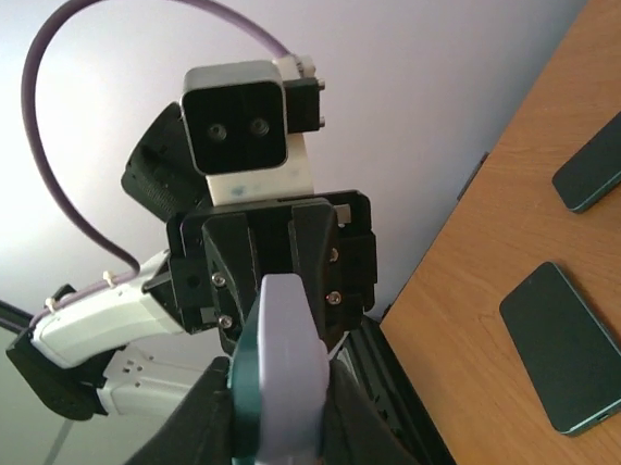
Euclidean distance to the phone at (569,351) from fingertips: 33.2 centimeters
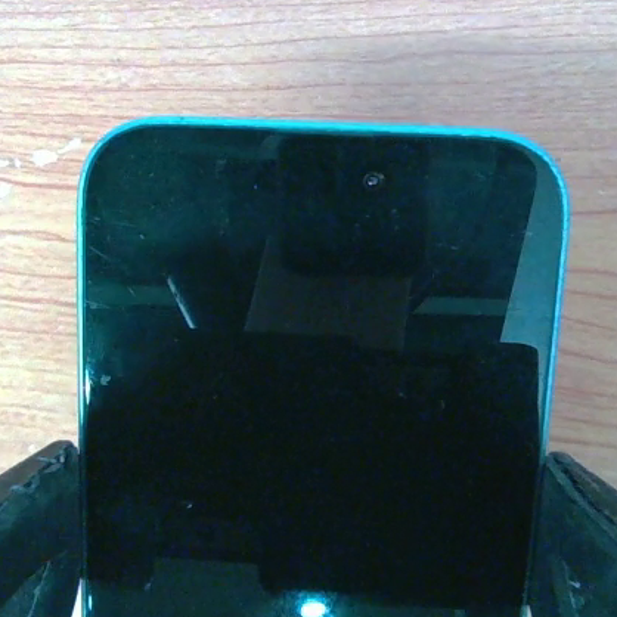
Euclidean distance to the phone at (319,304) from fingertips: 3.0 centimeters
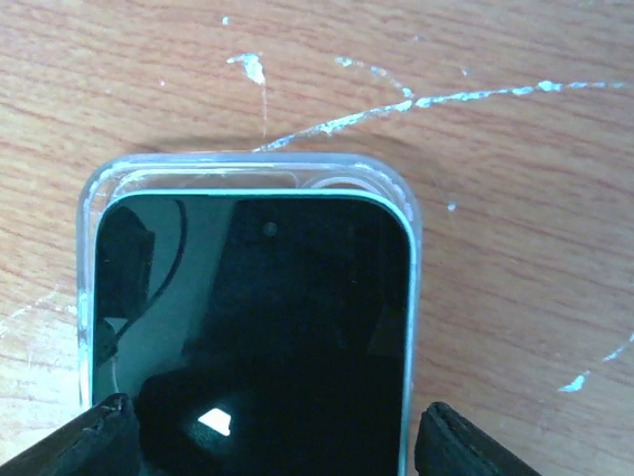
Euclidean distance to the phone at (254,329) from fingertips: 2.2 centimeters
